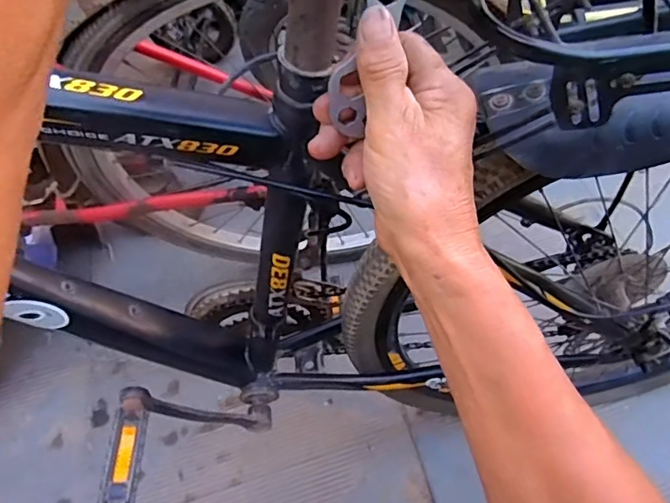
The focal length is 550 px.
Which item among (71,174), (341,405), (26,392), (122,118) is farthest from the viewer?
(26,392)

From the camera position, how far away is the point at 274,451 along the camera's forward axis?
0.89m

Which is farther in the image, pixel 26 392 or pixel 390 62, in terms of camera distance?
pixel 26 392

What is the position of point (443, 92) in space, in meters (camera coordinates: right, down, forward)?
(0.056, -0.081, 0.277)

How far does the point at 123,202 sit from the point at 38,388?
16.00 inches

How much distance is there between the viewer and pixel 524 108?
0.37m

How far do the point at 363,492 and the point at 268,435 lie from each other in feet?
0.58

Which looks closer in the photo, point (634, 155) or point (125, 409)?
point (634, 155)

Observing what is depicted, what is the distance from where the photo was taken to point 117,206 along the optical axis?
83.6 centimetres

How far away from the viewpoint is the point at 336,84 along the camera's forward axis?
11.73 inches

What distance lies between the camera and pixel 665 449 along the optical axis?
784mm

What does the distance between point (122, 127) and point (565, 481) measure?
0.32m

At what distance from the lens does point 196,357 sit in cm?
61.0

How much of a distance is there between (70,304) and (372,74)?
0.37 metres

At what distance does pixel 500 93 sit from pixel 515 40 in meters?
0.11

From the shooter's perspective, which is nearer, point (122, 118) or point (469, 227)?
point (469, 227)

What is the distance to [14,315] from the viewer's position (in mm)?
498

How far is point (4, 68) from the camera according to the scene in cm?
15.0

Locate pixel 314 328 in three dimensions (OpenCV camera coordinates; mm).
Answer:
(-21, 95, 684)

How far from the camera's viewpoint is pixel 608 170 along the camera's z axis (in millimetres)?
367

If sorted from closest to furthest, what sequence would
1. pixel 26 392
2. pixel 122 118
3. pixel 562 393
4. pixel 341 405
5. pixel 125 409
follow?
pixel 562 393 < pixel 122 118 < pixel 125 409 < pixel 341 405 < pixel 26 392

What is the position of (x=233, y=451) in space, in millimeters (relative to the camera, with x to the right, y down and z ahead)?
(-156, 318, 906)

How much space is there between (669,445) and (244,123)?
80.0 cm
